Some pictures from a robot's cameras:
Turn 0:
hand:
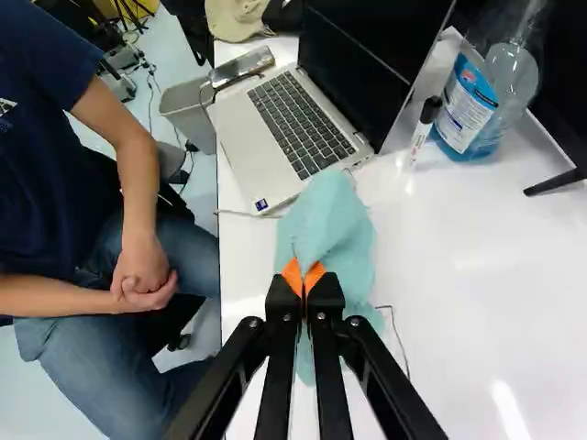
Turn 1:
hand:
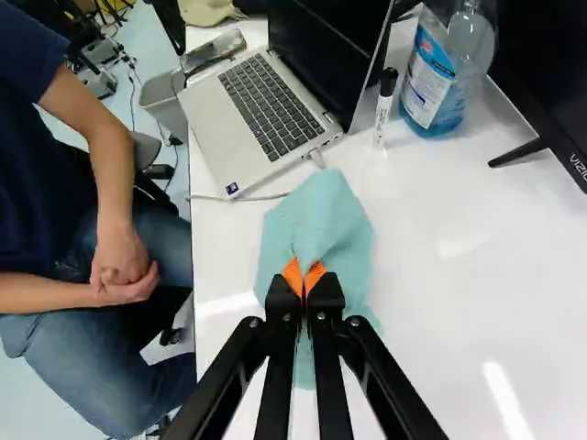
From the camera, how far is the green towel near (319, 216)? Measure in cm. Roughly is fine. It's 19 cm away.
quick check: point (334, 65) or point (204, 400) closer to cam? Point (204, 400) is nearer the lens.
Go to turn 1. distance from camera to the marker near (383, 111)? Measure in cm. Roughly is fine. The camera is 27 cm from the marker near (383, 111).
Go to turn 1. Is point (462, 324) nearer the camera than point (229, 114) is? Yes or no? Yes
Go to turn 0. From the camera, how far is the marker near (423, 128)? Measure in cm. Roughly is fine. It's roughly 26 cm from the lens.
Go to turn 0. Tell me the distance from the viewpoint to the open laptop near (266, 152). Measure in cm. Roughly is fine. It's roughly 39 cm from the lens.
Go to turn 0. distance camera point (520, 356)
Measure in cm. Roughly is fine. It's about 23 cm away.
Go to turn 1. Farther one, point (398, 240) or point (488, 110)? Point (488, 110), it's more distant.
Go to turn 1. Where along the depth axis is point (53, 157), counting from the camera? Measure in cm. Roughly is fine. It's 48 cm away.
